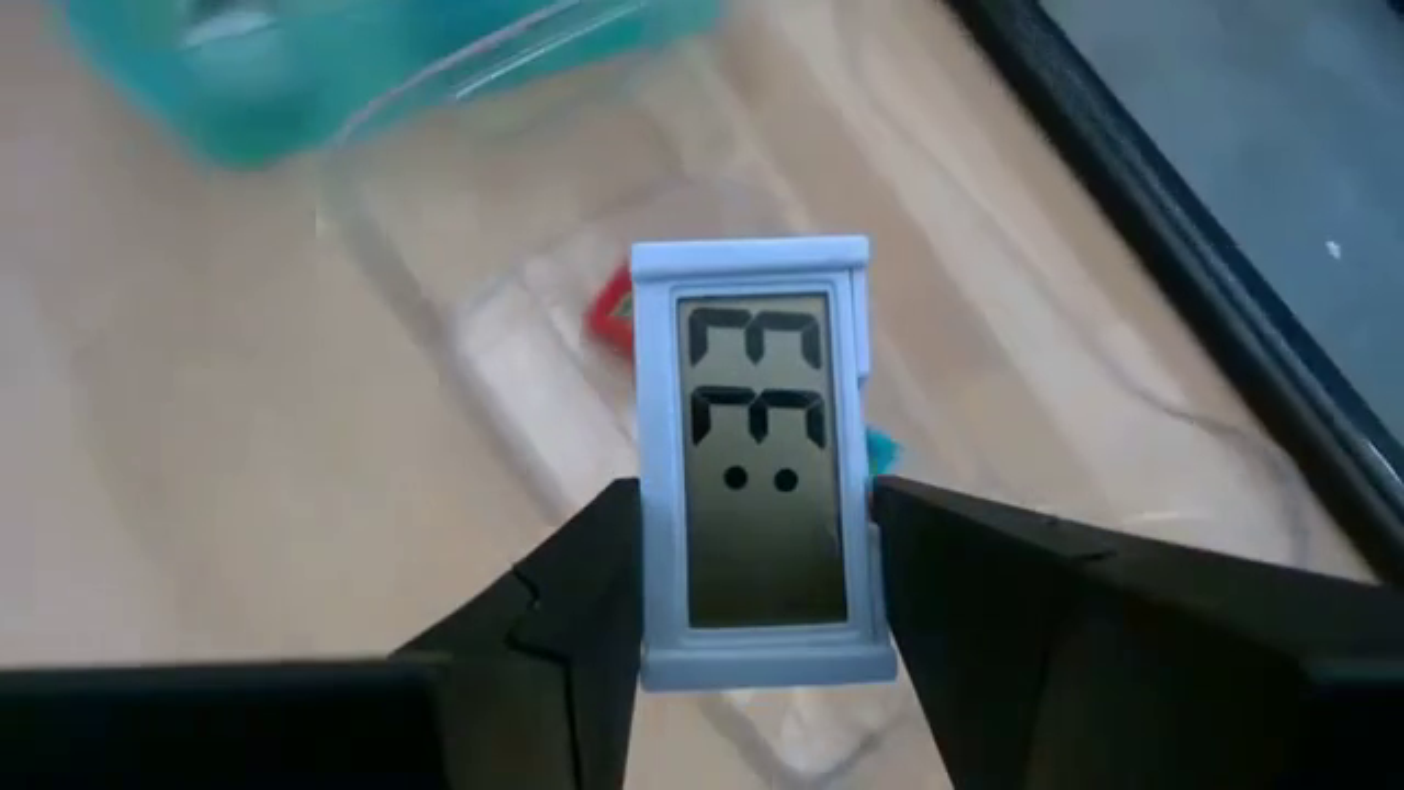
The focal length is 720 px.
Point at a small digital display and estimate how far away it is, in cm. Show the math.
Location: (753, 339)
Edges: (754, 298), (768, 625)
Size in pixels = √((768 − 754)² + (625 − 298)²) = 327 px
Actual size ≈ 4.6 cm
Distance from the camera = focal length × actual size ÷ size in pixels = 720 × 4.6 ÷ 327 = 10.1 cm
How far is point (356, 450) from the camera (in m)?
0.257
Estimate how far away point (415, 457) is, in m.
0.261
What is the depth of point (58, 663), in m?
0.222
